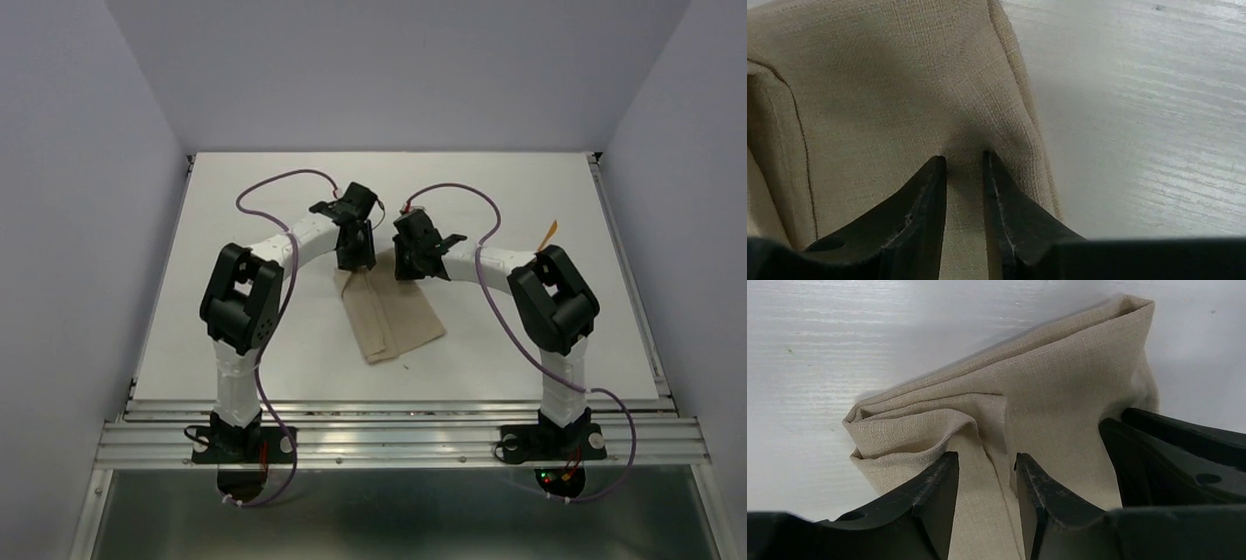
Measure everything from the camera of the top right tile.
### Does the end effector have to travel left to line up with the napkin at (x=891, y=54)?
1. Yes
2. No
1

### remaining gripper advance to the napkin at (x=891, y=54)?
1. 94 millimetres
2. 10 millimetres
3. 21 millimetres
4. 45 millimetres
3

